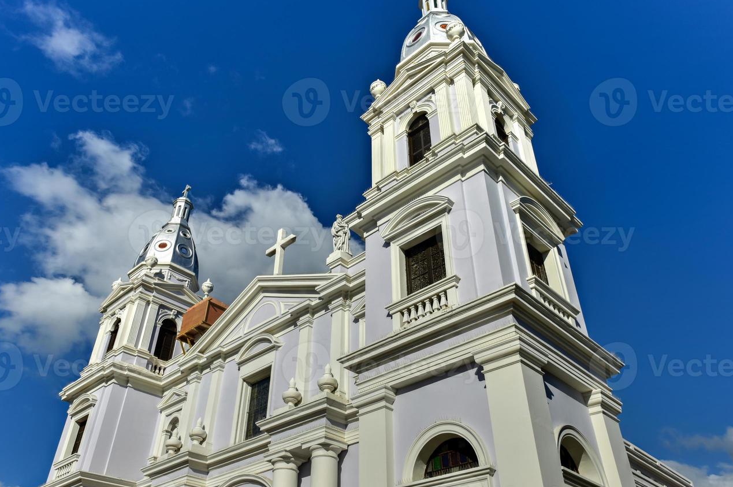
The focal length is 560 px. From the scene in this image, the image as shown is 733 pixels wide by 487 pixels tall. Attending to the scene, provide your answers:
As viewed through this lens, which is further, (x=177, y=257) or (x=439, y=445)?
(x=177, y=257)

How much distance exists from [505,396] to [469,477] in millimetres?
1361

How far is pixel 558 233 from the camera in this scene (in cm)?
1305

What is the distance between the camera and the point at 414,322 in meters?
10.7

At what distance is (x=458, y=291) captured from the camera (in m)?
10.5

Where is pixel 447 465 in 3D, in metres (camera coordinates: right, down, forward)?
(1.34, 3.69, 9.36)

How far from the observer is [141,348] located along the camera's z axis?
2111 cm

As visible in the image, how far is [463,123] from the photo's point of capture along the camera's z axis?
1290 cm

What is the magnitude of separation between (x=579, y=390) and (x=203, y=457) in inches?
407

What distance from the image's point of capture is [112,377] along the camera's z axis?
64.1 ft

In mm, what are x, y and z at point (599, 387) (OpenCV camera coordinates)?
(4414, 2736, 10809)

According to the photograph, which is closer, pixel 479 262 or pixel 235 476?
pixel 479 262

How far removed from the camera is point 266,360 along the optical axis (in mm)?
16420

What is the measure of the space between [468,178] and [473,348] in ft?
12.3

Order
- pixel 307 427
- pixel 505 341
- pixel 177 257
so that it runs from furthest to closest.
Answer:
pixel 177 257 → pixel 307 427 → pixel 505 341

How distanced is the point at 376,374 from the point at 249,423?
22.8ft

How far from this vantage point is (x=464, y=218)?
11159mm

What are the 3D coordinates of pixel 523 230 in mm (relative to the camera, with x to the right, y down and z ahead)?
(3218, -270, 11708)

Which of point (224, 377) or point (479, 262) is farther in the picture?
point (224, 377)

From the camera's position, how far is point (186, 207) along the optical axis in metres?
27.3

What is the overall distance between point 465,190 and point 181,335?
44.2ft

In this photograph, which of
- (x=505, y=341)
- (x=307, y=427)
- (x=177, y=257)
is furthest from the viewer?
(x=177, y=257)

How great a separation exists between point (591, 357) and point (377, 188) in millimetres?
5954
